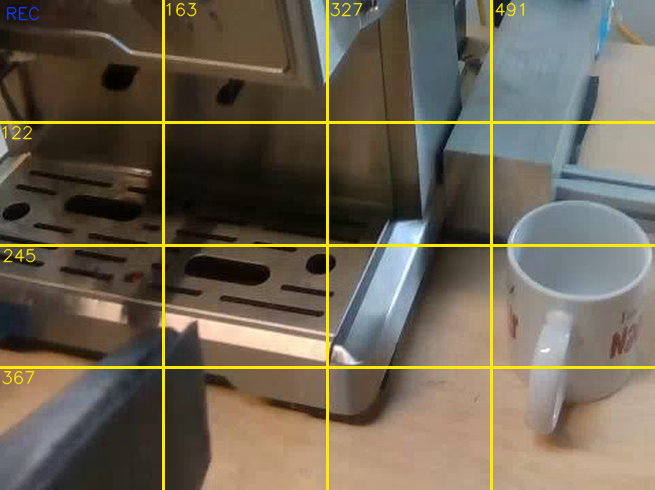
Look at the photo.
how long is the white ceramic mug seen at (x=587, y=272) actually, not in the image 121 mm
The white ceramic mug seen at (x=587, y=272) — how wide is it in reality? 76 mm
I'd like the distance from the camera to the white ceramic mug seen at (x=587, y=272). 528 mm
